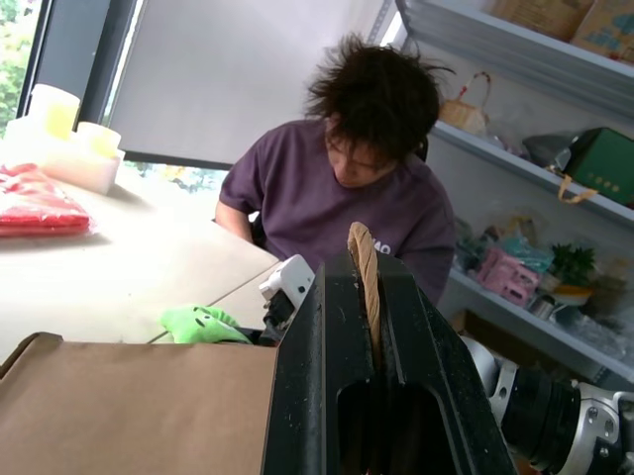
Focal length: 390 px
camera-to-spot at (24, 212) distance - 42.1 cm
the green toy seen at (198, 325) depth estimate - 35.5 cm
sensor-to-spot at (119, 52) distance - 85.3 cm
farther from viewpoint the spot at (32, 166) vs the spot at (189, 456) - The spot at (32, 166)
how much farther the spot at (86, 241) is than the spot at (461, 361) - 40.8 cm
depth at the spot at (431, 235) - 87.7 cm
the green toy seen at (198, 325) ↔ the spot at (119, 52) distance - 77.3 cm
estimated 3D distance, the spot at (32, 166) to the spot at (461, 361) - 64.2 cm
